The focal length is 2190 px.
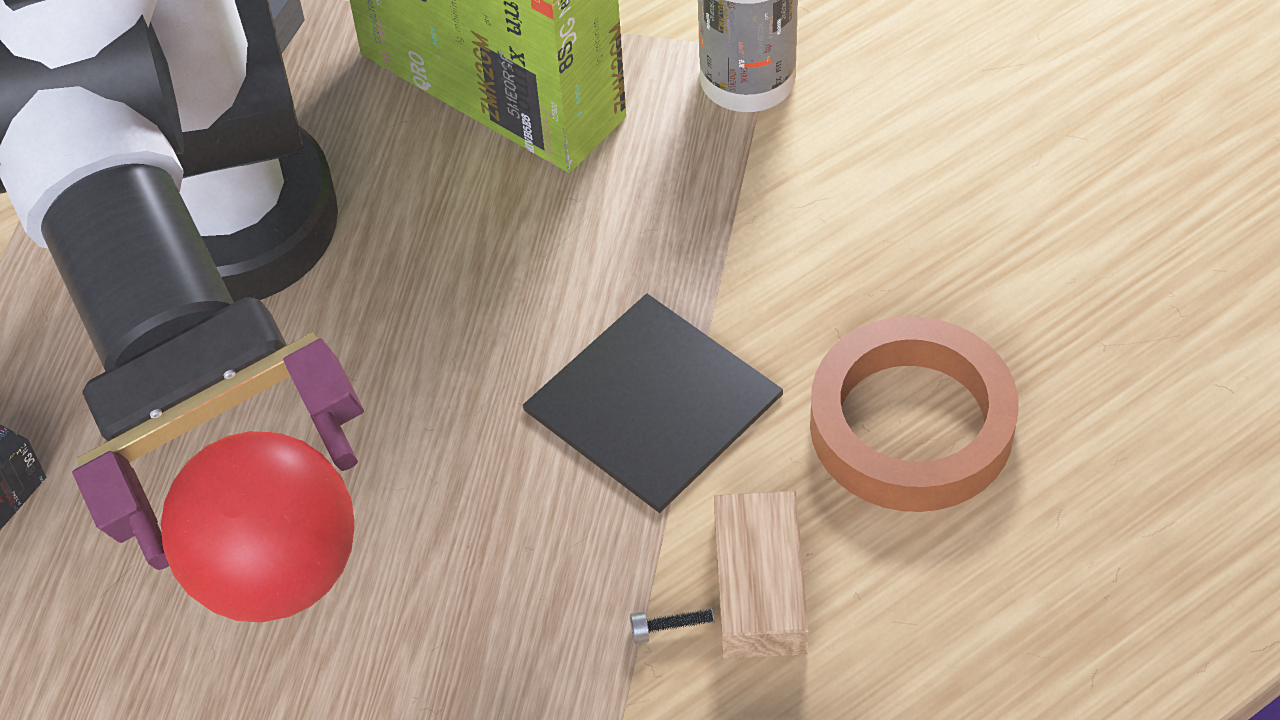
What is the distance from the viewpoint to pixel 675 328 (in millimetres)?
1181

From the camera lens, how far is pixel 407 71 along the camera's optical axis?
4.235ft

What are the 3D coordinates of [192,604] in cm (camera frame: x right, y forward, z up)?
(-22.5, 110.0, -12.3)

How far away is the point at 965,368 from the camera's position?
3.761 feet

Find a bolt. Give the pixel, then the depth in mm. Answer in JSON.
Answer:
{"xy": [666, 623], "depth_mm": 1071}

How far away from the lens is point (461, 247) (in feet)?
4.022

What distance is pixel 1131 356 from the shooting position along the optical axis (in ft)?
3.823

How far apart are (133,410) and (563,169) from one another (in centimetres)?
41.3

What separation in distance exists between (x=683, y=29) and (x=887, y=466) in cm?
34.5

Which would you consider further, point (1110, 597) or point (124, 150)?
point (1110, 597)

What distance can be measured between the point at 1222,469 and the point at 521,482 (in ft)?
1.181

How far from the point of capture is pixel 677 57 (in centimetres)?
130.3

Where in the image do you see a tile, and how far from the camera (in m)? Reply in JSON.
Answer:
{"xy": [653, 401], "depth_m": 1.154}

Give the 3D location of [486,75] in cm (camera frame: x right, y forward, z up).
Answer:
(-8.7, 123.6, 16.0)

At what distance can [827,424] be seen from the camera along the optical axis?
3.672 feet

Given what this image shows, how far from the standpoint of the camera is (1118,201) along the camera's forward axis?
122.7 cm

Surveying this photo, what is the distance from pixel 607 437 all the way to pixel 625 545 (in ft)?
0.207

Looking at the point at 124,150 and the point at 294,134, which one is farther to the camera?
the point at 294,134

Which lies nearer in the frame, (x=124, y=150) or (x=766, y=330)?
(x=124, y=150)
